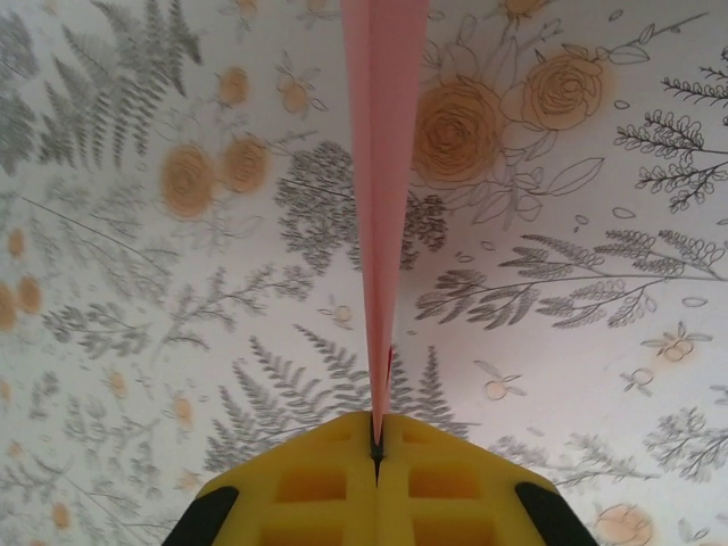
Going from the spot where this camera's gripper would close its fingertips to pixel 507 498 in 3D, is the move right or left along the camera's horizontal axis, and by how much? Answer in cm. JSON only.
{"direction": "right", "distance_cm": 1.7}

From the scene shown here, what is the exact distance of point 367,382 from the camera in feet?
0.67

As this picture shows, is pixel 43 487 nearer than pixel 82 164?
No

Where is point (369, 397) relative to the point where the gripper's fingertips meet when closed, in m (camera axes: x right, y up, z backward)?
(-0.001, -0.023, -0.110)

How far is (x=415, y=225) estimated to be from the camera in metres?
0.19

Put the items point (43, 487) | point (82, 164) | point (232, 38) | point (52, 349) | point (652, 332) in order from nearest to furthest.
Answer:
point (652, 332) → point (232, 38) → point (82, 164) → point (52, 349) → point (43, 487)

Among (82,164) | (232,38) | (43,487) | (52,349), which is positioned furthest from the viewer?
(43,487)

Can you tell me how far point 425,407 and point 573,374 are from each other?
2.44 inches

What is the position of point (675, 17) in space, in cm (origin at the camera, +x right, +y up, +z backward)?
(10.0, 8.3, -14.2)

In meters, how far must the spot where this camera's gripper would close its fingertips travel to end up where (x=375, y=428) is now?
0.01

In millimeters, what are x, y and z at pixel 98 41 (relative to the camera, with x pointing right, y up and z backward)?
(-161, 139, -261)

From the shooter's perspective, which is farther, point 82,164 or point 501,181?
point 82,164

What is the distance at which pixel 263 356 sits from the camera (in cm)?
22.8

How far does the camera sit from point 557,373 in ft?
0.55

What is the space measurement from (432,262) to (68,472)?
1.020 ft

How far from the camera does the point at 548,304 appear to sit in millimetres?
167

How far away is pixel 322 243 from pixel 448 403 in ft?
0.30

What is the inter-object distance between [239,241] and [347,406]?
99 millimetres

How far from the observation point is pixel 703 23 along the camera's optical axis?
139mm

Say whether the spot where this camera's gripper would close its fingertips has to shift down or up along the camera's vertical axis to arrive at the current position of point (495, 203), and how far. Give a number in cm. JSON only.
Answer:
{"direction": "up", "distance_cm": 6.2}

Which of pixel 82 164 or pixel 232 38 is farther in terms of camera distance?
pixel 82 164

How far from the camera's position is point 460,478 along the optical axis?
0.07 meters

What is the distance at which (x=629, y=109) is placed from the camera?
0.15 meters

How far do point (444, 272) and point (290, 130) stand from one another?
9.9cm

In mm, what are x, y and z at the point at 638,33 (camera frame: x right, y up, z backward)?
(91, 80, -147)

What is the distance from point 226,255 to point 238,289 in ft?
0.06

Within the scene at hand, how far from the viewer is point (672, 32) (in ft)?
0.47
